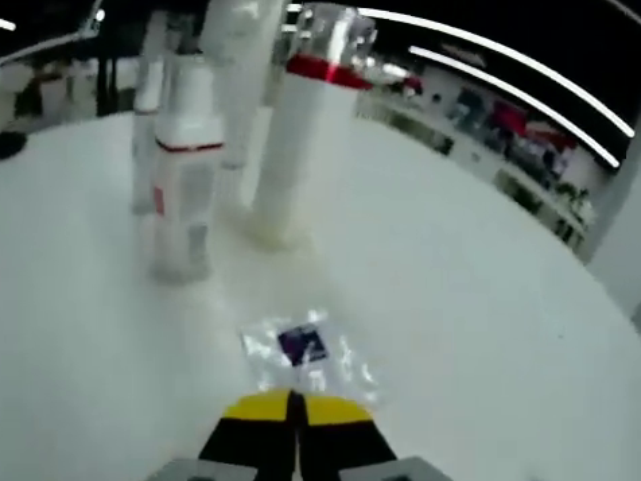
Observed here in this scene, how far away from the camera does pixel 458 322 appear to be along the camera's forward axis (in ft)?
0.708

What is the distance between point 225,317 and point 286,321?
37 millimetres

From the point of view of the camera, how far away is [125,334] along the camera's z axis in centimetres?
12.2

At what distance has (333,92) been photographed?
145mm

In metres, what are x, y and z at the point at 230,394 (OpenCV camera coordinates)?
(-0.043, 0.074, 0.119)

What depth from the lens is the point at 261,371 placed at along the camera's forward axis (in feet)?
0.444

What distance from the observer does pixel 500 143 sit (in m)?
3.350

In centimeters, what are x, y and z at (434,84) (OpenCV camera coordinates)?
(206.0, -282.2, 428.6)

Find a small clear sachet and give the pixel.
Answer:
(306, 349)

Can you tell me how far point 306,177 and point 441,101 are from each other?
209.14 inches

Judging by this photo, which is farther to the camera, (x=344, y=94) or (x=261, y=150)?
(x=261, y=150)

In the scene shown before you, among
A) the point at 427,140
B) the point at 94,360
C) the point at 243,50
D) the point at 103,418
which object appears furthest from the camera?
the point at 427,140

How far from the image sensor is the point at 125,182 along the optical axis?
23.6cm

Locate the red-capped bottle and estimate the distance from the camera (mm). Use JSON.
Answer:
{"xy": [292, 147], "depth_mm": 162}

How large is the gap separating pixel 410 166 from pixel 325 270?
455 mm

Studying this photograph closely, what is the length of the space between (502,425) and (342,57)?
0.853ft

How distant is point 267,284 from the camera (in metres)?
0.188

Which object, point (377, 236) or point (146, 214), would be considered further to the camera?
point (377, 236)

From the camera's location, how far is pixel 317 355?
0.507 feet
